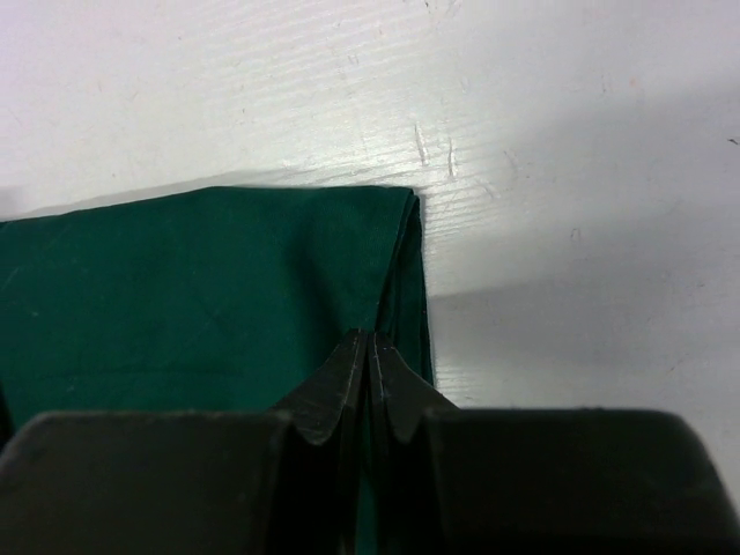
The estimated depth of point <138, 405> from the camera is 20.1 centimeters.
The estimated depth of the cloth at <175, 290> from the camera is 18.6 centimeters.
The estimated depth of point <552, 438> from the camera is 3.2 centimeters.
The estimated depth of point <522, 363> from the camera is 16.9 centimeters.
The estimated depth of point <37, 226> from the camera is 20.7 centimeters.
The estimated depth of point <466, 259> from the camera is 16.7 centimeters.
